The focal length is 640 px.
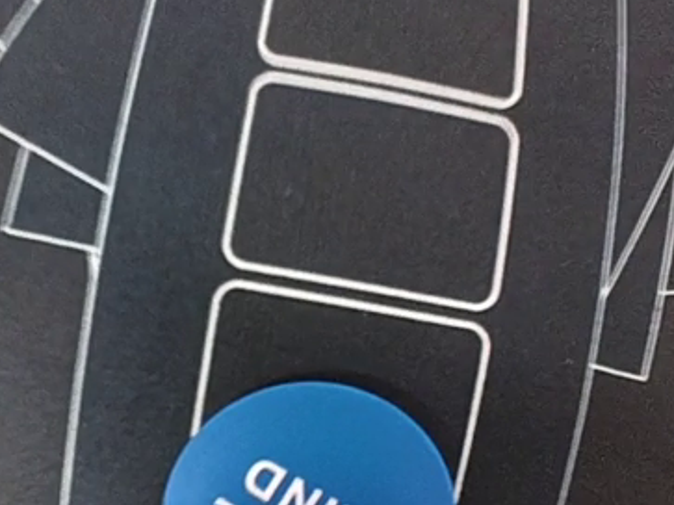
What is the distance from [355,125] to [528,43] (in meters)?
0.036

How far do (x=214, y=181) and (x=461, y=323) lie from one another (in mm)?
47

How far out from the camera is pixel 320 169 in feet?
0.342

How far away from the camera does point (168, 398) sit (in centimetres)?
9.9

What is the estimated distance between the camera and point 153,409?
0.099m

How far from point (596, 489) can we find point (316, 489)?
0.052 metres

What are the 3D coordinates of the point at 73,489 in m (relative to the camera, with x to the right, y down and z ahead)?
(-0.045, 0.040, 0.096)

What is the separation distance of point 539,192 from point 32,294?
0.088 meters

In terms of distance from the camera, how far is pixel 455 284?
0.104 meters

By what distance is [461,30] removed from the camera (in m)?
0.108

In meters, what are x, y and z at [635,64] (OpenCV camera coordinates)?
(0.058, -0.037, 0.111)

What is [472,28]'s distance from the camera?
10.9 cm

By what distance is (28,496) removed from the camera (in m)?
0.096

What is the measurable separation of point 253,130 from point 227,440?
51 mm

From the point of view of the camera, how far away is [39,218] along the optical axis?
10.0cm

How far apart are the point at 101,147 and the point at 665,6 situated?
0.112m

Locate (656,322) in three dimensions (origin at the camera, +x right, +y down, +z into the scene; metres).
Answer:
(0.059, 0.011, 0.107)

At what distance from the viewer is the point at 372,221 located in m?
0.104
